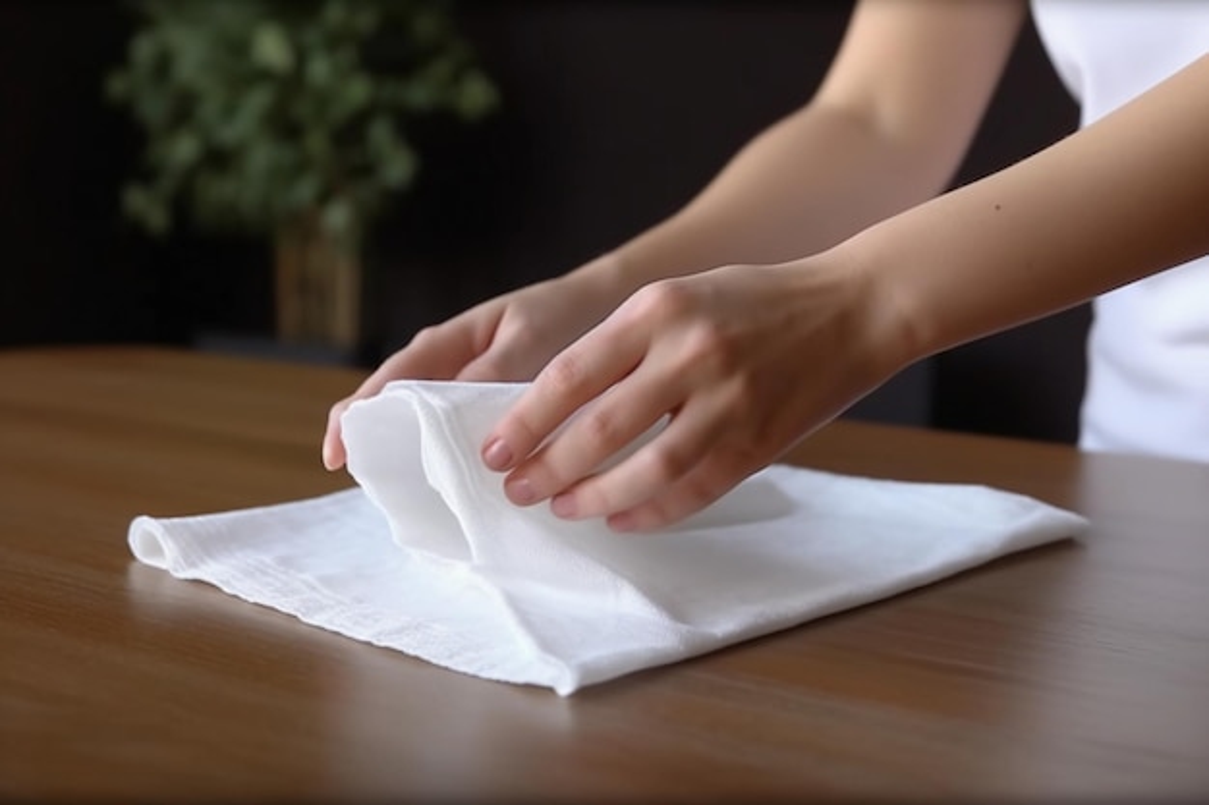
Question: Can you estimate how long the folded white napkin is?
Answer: 330 millimetres.

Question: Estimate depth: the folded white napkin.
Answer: 808 millimetres.

